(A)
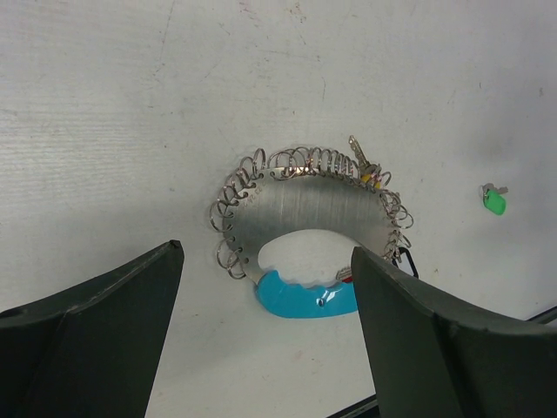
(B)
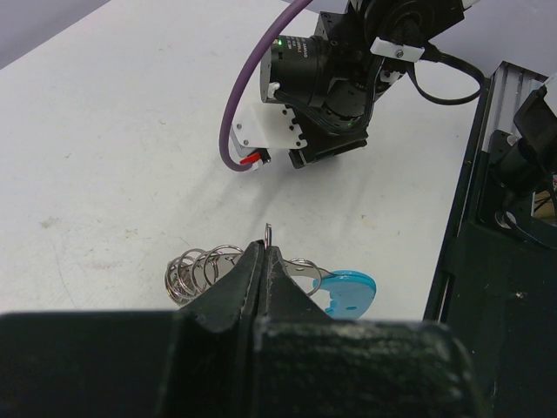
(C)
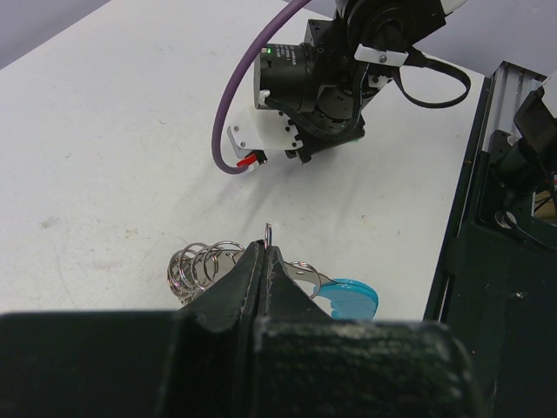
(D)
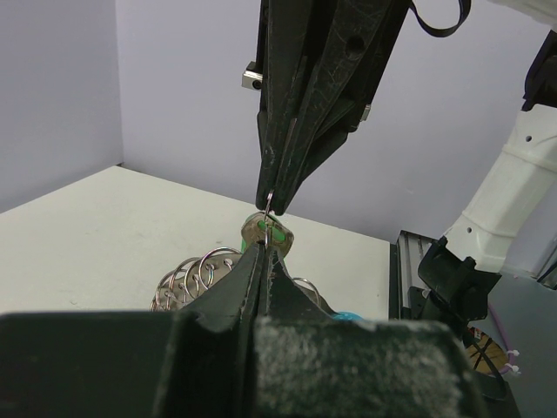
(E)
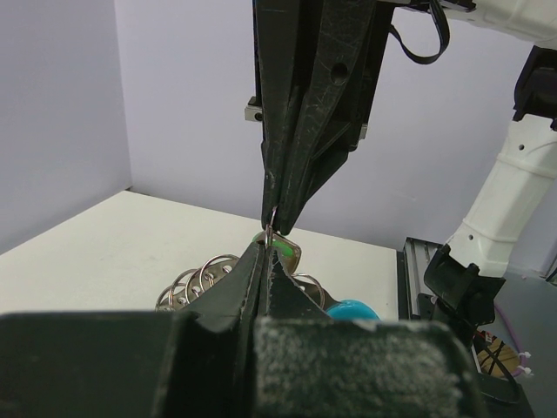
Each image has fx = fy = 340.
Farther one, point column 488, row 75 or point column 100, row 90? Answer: Point column 100, row 90
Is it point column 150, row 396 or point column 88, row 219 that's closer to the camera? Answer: Point column 150, row 396
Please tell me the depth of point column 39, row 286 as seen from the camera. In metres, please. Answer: ~0.549 m
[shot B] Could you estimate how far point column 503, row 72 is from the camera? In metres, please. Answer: ~0.656 m
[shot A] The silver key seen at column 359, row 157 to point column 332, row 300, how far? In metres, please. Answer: ~0.129 m
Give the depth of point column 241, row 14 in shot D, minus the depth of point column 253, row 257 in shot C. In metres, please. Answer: 0.567 m
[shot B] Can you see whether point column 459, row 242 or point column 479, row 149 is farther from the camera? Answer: Point column 479, row 149
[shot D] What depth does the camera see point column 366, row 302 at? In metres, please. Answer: ~0.557 m
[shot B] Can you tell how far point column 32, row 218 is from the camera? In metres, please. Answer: ~0.404 m
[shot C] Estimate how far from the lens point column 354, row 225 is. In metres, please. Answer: ~0.444 m
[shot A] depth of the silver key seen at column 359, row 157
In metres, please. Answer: ~0.310 m
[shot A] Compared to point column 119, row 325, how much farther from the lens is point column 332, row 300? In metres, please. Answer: ~0.195 m
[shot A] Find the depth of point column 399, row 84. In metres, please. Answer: ~0.333 m
